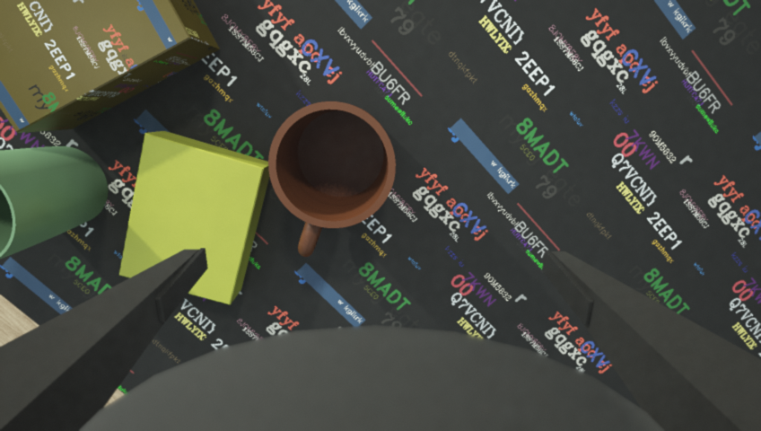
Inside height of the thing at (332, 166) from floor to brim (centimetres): 7 centimeters
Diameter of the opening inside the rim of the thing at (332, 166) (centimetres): 6 centimeters
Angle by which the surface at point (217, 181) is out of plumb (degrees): 90°
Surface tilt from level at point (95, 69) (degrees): 0°
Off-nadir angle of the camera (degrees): 13°
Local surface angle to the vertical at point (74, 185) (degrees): 1°
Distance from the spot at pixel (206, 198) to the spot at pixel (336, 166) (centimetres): 9 centimeters
